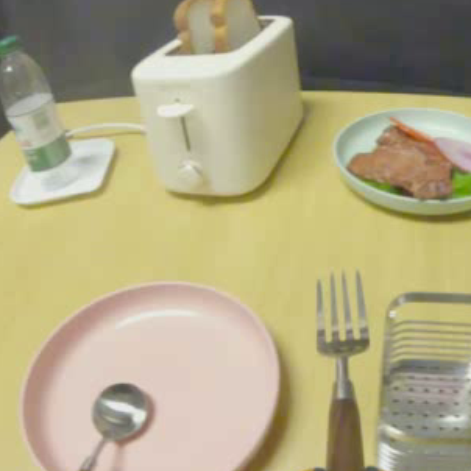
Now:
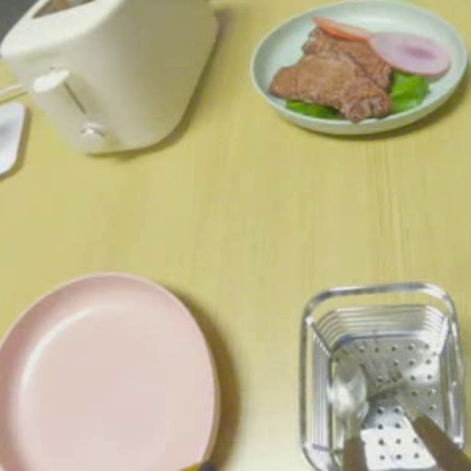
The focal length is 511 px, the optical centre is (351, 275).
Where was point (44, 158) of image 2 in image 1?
[127, 189]
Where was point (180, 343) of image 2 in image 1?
[250, 352]
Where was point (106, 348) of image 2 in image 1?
[163, 352]
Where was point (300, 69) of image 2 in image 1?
[375, 155]
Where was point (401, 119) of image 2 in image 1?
[458, 205]
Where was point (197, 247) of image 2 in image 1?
[266, 283]
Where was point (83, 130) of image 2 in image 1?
[182, 166]
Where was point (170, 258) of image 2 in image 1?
[239, 288]
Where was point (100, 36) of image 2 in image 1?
[225, 84]
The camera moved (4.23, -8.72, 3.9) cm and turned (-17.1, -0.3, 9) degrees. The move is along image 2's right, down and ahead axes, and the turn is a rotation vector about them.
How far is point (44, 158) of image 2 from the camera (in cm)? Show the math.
Match in image 1: (127, 189)
Lens distortion: too large to triangulate
Depth ~ 47.9 cm
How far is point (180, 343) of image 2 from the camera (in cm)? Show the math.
Match in image 1: (250, 352)
Lens distortion: too large to triangulate
Depth ~ 34.8 cm
